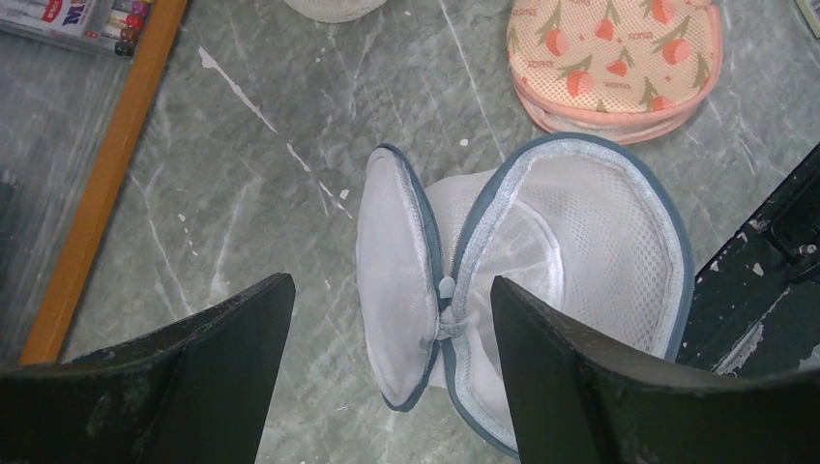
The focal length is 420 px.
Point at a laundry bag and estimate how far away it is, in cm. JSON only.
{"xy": [616, 58], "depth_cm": 35.8}
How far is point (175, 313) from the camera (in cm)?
31.6
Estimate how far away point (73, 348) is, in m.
0.305
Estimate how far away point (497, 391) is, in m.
0.216
